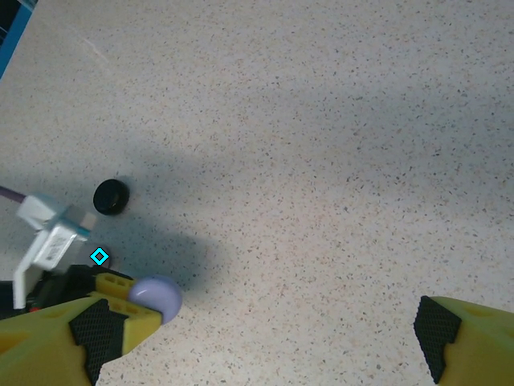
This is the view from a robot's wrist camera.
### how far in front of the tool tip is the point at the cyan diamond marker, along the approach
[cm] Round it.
Around 25 centimetres.

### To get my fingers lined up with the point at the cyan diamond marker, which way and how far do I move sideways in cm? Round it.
Left by 20 centimetres.

